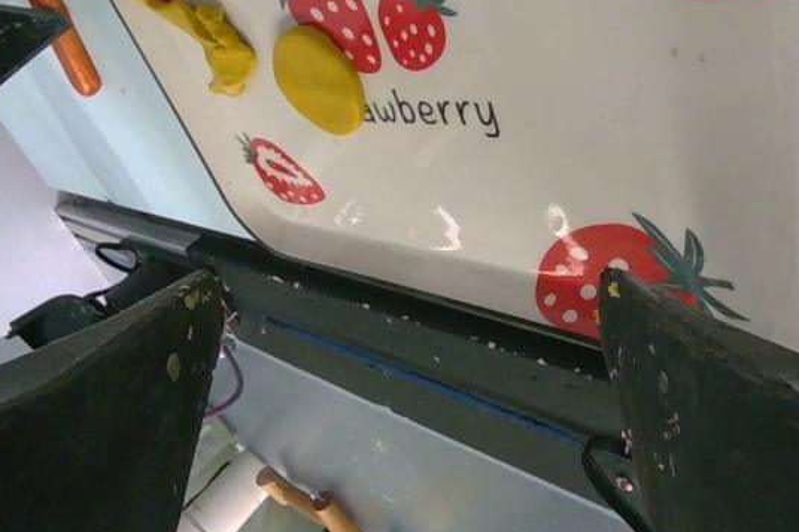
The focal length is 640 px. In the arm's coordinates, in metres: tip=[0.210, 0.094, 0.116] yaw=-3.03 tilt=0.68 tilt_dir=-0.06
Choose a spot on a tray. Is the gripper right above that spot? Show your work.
Tray: pixel (588, 8)
Where the gripper would land: (607, 85)
Offset right in the image ~ -0.011 m
Offset up in the image ~ 0.023 m
Image right, in the arm's axes = (cos(yaw), sin(yaw)) = (cos(-3.03), sin(-3.03)) = (-0.994, -0.111)
Image up, in the arm's axes = (-sin(yaw), cos(yaw)) = (0.111, -0.994)
Move = offset right * image right + offset up * image up = -0.011 * (-0.994, -0.111) + 0.023 * (0.111, -0.994) = (0.013, -0.022) m
Goal = tip + move = (0.210, 0.094) + (0.013, -0.022) = (0.223, 0.072) m
Length of the move = sqrt(0.013**2 + (-0.022)**2) = 0.026 m
Lined up (within 0.02 m)? 0.026 >= 0.02, so no
